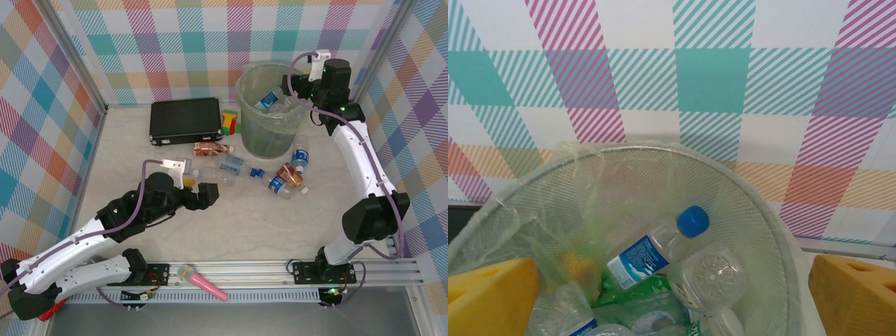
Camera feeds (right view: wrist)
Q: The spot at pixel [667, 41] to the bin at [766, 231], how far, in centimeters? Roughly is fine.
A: around 24 cm
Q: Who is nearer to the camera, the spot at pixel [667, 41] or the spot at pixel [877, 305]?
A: the spot at pixel [877, 305]
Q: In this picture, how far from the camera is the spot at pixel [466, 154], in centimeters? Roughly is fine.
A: around 54 cm
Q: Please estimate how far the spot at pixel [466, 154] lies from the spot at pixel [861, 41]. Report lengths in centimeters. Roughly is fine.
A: around 66 cm
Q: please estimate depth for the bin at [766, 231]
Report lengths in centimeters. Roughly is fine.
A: around 23 cm
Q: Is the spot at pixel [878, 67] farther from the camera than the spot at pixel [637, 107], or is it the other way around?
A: the spot at pixel [637, 107]
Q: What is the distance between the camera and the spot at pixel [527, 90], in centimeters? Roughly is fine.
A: around 41 cm
